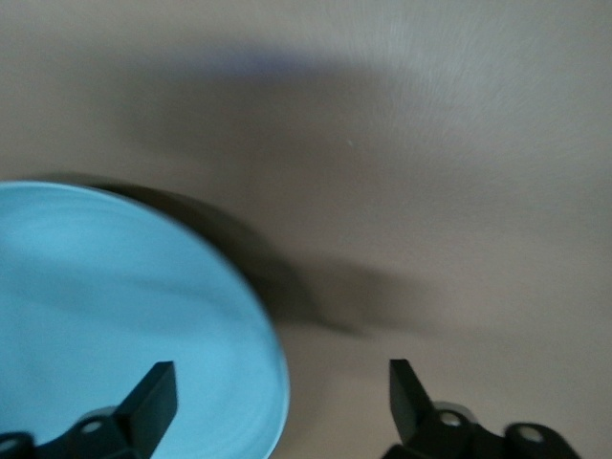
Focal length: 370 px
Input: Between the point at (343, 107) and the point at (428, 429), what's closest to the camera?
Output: the point at (428, 429)
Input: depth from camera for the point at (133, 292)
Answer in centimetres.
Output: about 18.9 centimeters
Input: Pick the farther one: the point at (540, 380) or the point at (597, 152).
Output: the point at (540, 380)
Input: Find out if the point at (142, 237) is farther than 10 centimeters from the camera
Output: yes
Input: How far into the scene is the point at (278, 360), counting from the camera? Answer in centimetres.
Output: about 18.7 centimeters
